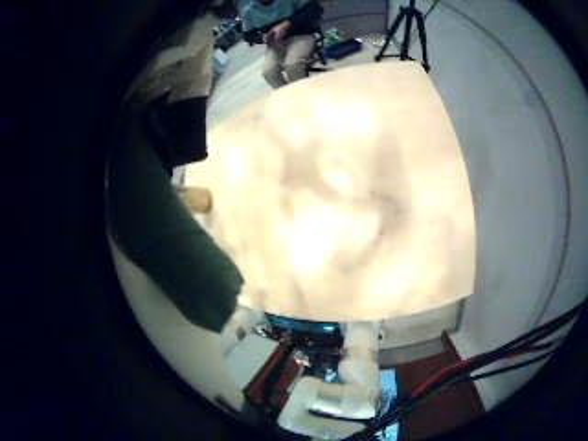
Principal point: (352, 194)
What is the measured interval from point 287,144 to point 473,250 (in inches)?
23.63

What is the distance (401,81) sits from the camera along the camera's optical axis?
0.329 m

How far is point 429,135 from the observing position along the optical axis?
1.032ft

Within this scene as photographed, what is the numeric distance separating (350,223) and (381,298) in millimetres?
220

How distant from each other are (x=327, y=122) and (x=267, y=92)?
1.630 meters

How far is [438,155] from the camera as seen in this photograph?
12.21 inches

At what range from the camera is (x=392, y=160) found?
32.2 centimetres

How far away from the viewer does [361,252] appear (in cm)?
31.6

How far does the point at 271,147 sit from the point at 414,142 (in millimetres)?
401

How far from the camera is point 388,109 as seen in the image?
1.079 feet

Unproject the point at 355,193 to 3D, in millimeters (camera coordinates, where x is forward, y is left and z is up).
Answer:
(327, -6, 0)

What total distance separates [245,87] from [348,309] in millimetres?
2527

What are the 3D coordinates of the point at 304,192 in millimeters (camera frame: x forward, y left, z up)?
(342, 125, 5)

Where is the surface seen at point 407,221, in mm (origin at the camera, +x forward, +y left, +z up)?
(310, -128, -65)

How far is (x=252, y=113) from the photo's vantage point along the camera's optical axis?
38.1cm

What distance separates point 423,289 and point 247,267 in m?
0.540

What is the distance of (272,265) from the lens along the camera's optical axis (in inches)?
13.36

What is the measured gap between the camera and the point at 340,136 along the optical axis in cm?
33.9
